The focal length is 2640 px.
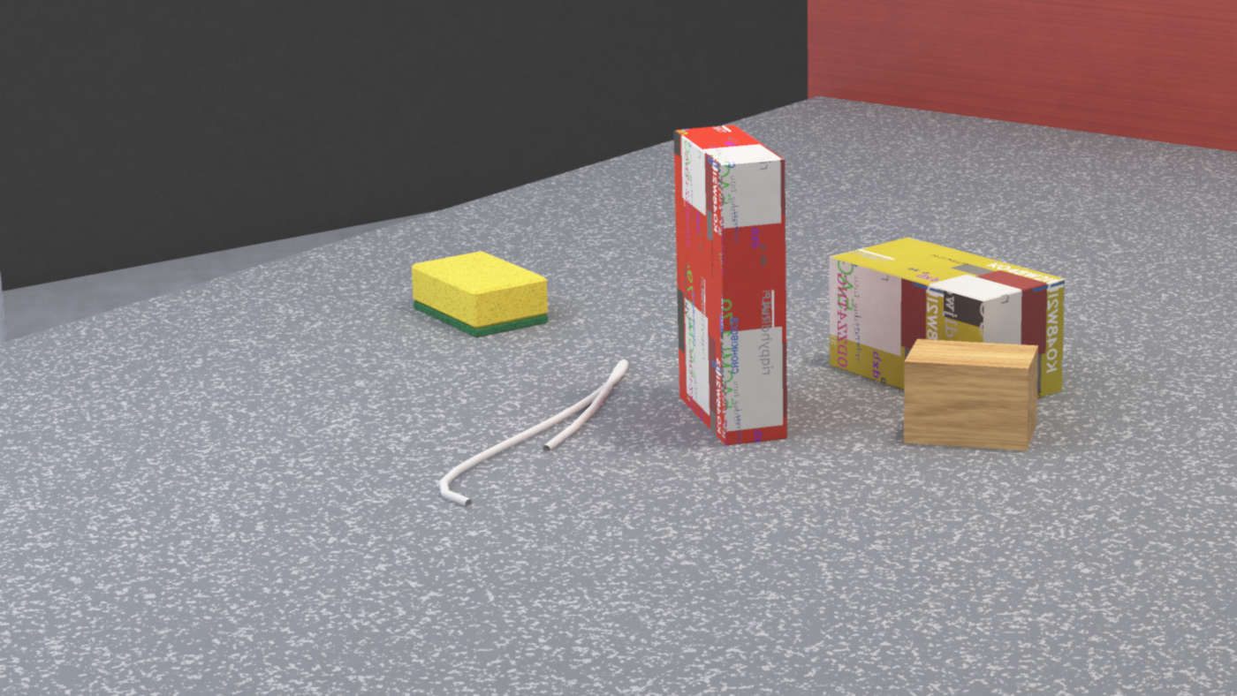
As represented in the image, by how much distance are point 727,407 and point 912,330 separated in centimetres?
14.8

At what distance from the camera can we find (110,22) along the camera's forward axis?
4.811 metres

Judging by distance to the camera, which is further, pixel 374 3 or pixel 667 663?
pixel 374 3

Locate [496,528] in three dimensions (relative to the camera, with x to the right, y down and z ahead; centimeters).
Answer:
(-6.6, 9.8, 142.9)

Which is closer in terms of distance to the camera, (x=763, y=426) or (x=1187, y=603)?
(x=1187, y=603)

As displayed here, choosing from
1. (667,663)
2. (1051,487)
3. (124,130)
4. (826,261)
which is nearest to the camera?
(667,663)

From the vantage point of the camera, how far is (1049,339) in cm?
160.7

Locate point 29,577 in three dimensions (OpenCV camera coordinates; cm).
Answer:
(-30.8, 12.0, 138.0)

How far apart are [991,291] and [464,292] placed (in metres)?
0.377

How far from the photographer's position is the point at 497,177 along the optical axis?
5.359m

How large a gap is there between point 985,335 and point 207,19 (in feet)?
11.617

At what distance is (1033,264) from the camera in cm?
190.4

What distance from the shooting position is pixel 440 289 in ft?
5.898

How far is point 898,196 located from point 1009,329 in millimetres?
536

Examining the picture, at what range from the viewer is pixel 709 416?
157.3cm

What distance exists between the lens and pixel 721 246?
1511mm

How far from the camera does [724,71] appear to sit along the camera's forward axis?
5619mm
